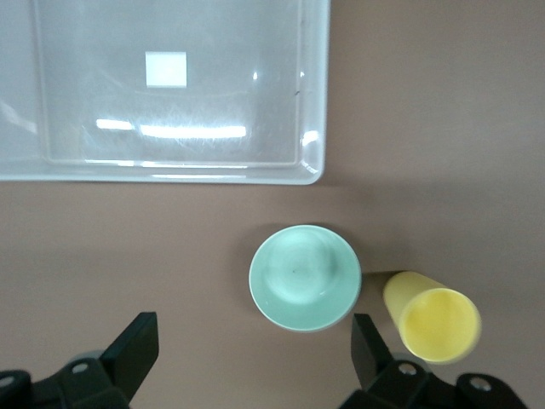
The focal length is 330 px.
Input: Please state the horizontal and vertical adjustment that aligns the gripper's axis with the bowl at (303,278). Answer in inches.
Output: Move 1.7 in right and 1.7 in down.
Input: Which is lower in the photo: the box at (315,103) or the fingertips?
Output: The fingertips are lower in the photo.
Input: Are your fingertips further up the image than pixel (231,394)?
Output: Yes.
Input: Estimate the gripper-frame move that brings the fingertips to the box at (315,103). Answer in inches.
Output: It's 1.9 in right, 5.8 in up and 6.1 in forward.
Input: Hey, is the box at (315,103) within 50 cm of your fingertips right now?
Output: Yes.
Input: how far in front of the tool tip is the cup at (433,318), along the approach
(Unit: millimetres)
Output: Approximately 201 mm.
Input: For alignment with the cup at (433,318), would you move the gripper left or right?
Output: Right, that's it.
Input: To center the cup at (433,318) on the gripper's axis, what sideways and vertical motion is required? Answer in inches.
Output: The in-plane displacement from the gripper axis to the cup at (433,318) amounts to 7.4 in right and 3.2 in down.
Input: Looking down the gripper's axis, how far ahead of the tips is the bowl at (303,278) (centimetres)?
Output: Something like 23.1 cm.
